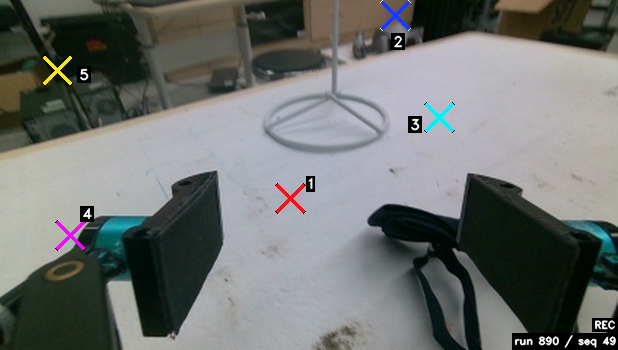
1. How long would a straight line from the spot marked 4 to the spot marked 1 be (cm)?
16.0
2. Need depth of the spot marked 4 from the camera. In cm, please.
22.5
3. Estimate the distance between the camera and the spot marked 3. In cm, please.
35.4
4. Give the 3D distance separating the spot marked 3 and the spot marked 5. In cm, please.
265.8
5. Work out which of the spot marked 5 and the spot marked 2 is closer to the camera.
spot marked 5
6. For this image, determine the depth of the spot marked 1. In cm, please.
24.9
